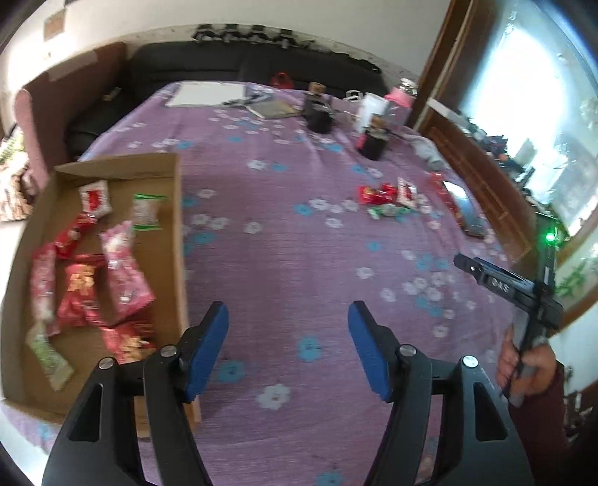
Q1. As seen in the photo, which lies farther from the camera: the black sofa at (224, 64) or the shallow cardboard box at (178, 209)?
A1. The black sofa

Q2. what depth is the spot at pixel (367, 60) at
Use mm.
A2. ~1266mm

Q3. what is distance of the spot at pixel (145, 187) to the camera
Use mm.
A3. ~253mm

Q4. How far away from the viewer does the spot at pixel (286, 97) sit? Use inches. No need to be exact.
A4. ~22in

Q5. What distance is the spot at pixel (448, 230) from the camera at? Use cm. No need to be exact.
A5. ~36cm

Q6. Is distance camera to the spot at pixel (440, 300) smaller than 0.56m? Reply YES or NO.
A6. YES

